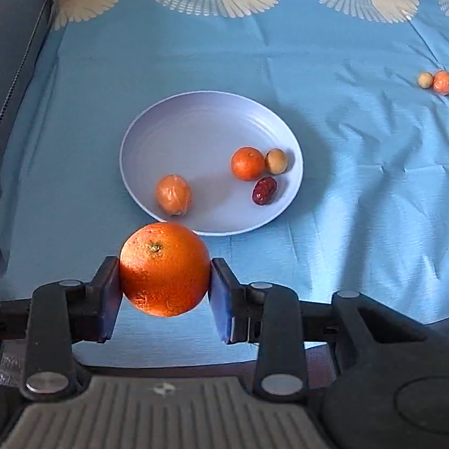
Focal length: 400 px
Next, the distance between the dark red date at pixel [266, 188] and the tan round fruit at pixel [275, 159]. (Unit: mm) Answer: Approx. 39 mm.
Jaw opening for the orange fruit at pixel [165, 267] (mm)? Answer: Approx. 32 mm.
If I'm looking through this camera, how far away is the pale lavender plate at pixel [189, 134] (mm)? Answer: Approx. 461 mm.
